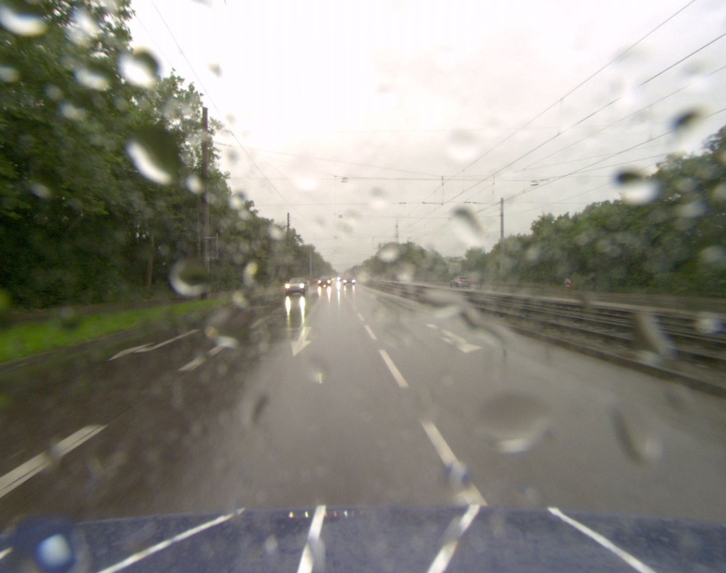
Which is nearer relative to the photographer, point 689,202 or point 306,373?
point 306,373

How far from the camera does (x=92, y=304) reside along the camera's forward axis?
2328cm

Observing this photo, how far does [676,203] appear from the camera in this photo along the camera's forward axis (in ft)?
127

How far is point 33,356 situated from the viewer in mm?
8838

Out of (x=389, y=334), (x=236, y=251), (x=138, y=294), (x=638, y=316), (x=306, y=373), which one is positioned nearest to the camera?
(x=306, y=373)

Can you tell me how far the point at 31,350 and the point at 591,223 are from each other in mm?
46088

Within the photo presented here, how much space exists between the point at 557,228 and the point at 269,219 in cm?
3774

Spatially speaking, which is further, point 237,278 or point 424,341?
point 237,278

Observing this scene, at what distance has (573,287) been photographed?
48117 mm

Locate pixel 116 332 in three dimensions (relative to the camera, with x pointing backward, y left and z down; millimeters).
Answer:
(-12334, 7103, 1316)

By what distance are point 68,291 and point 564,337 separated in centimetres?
2153

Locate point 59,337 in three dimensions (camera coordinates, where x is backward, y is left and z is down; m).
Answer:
(-10.99, 7.87, 1.31)

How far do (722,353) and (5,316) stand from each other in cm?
2289

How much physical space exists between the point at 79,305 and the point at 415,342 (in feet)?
63.3

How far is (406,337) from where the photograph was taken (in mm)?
12086

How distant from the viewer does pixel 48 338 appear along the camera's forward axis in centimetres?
1116

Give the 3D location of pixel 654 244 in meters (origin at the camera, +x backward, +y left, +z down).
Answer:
(-37.22, -22.13, -3.24)

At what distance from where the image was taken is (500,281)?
65.3 metres

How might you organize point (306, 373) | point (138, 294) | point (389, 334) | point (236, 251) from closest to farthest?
point (306, 373)
point (389, 334)
point (138, 294)
point (236, 251)

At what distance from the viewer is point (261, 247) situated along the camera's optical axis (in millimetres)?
52151

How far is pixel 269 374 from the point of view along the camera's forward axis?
297 inches

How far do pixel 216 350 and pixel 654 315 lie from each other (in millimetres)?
14964

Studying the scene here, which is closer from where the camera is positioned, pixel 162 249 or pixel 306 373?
pixel 306 373
